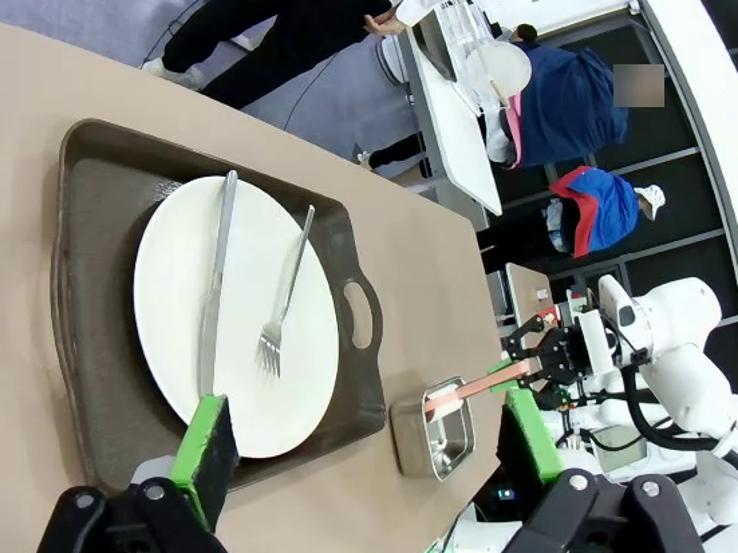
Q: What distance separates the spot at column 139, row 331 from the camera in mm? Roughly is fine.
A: approximately 319mm
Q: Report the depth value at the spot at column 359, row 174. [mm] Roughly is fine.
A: approximately 736mm
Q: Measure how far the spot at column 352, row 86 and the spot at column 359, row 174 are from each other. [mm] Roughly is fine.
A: approximately 2346mm
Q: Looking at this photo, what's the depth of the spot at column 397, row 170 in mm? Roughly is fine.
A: approximately 2649mm
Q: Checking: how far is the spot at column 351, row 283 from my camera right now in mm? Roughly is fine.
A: approximately 635mm
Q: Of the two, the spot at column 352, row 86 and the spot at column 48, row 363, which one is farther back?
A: the spot at column 352, row 86
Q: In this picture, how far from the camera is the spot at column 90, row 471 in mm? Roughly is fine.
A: approximately 264mm
